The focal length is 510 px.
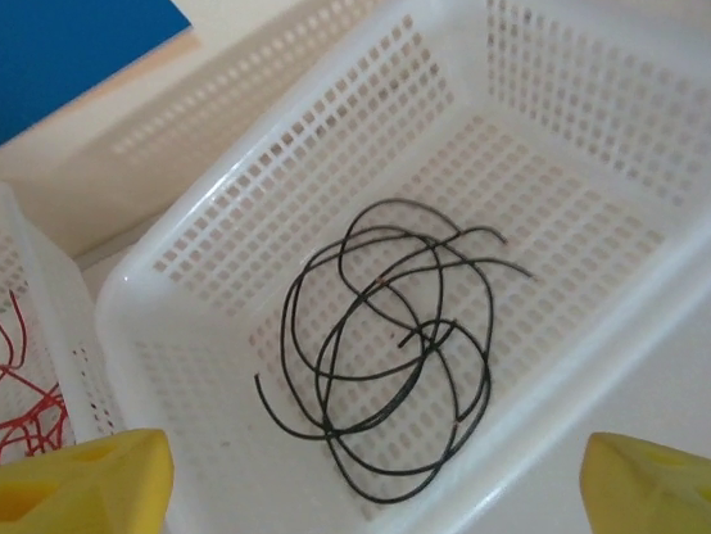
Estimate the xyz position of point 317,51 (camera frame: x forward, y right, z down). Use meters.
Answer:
(0.430, -0.032, -0.182)

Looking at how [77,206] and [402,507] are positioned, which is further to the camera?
[77,206]

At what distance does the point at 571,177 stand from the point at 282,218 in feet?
0.68

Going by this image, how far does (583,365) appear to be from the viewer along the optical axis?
0.667 feet

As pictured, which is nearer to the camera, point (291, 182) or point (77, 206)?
point (291, 182)

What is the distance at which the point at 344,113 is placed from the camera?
1.186 ft

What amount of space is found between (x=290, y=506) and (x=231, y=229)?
0.19 metres

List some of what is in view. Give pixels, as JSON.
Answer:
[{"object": "black cables", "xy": [393, 366]}]

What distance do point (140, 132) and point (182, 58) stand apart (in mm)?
90

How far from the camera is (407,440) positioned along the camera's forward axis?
0.32m

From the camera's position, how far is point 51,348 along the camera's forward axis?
0.34 metres

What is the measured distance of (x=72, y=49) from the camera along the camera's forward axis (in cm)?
38.6

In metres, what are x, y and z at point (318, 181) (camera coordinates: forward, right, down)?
(0.379, -0.027, -0.064)

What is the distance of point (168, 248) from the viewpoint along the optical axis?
351 mm

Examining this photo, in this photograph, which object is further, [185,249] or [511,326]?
[185,249]

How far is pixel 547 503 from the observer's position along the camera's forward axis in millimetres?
276

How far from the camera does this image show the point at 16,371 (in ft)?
1.66

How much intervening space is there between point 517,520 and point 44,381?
0.44 metres
